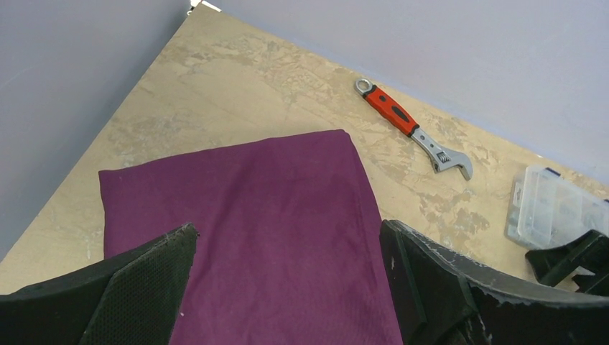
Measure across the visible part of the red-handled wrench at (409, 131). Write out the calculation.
Actual size ≈ 24.9 cm
Endpoints: (356, 90), (470, 178)
Apparent size = √((470 − 356)² + (178 − 90)²) = 144 px
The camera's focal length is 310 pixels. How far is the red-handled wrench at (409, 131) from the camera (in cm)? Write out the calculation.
Depth = focal length × actual size ÷ apparent size = 310 × 24.9 ÷ 144 = 53.6 cm
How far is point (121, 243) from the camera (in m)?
0.304
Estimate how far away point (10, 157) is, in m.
0.337
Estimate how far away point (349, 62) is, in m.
0.557
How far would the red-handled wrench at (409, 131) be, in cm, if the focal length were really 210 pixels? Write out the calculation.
Depth = focal length × actual size ÷ apparent size = 210 × 24.9 ÷ 144 = 36.3 cm
